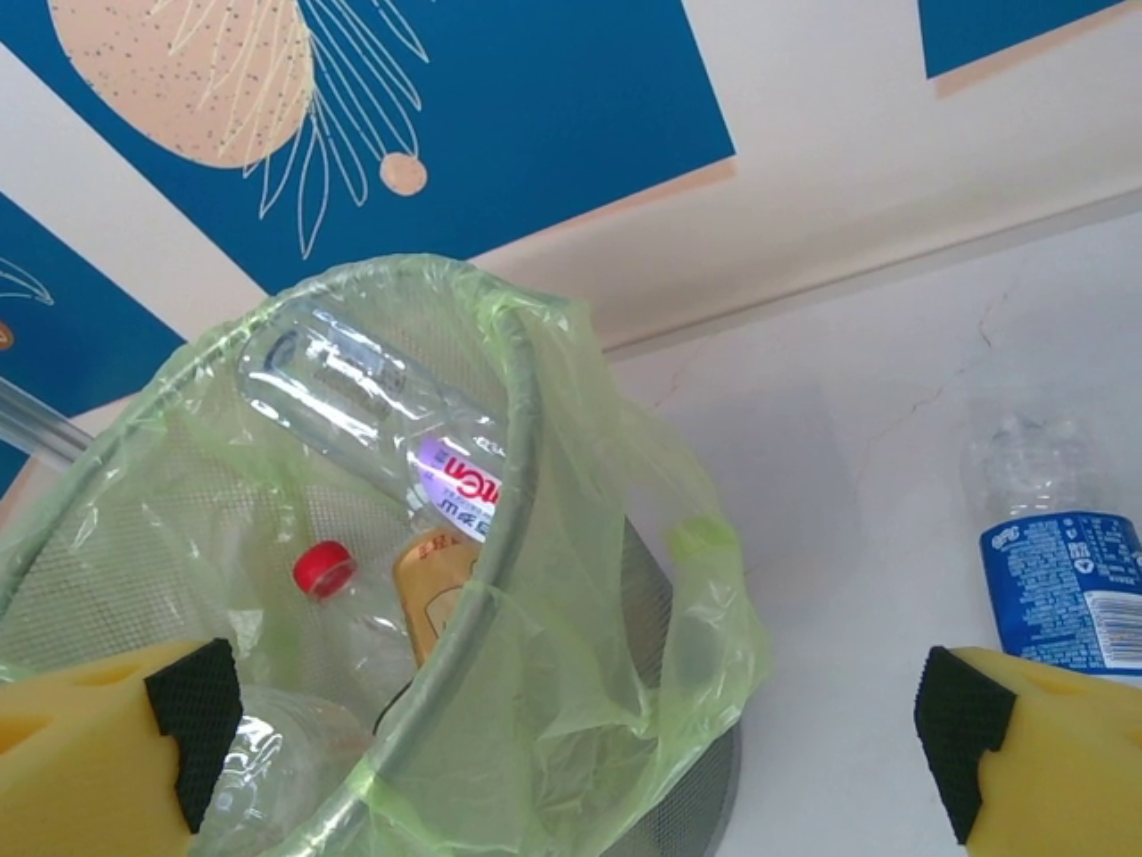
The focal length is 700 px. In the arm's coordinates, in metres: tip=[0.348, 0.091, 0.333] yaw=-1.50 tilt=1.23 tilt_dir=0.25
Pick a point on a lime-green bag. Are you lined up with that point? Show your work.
Lime-green bag: at (589, 670)
Spot straight below the gripper: below the picture
Offset right in the picture: about -0.048 m
Offset up in the picture: about 0.047 m
Picture right, in the arm's axes = (cos(yaw), sin(yaw)) = (cos(-1.50), sin(-1.50)) = (0.071, -0.997)
Picture up, in the arm's axes = (-sin(yaw), cos(yaw)) = (0.997, 0.071)
Move = offset right * picture right + offset up * picture up = -0.048 * (0.071, -0.997) + 0.047 * (0.997, 0.071) = (0.043, 0.051) m
New position = tip + move = (0.348, 0.091) + (0.043, 0.051) = (0.391, 0.142) m
Length of the move = sqrt(0.043^2 + 0.051^2) = 0.067 m
Lined up (within 0.02 m)? 0.067 >= 0.02, so no
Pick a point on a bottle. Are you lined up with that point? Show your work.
Bottle: at (350, 397)
Spot straight below the gripper: below the picture
Offset right in the picture: about -0.165 m
Offset up in the picture: about 0.195 m
Picture right, in the arm's axes = (cos(yaw), sin(yaw)) = (cos(-1.50), sin(-1.50)) = (0.071, -0.997)
Picture up, in the arm's axes = (-sin(yaw), cos(yaw)) = (0.997, 0.071)
Move = offset right * picture right + offset up * picture up = -0.165 * (0.071, -0.997) + 0.195 * (0.997, 0.071) = (0.183, 0.178) m
New position = tip + move = (0.348, 0.091) + (0.183, 0.178) = (0.531, 0.269) m
Length of the move = sqrt(0.183^2 + 0.178^2) = 0.255 m
Lined up (within 0.02 m)? 0.255 >= 0.02, so no
